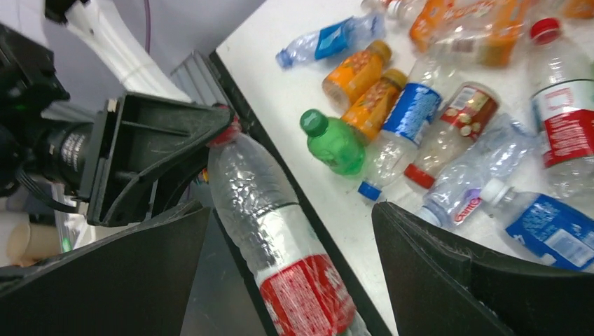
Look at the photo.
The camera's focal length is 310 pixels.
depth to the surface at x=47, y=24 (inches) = 21.7
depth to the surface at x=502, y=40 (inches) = 15.0
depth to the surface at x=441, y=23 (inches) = 17.3
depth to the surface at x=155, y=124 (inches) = 9.1
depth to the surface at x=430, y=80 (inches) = 16.5
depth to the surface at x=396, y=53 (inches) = 19.9
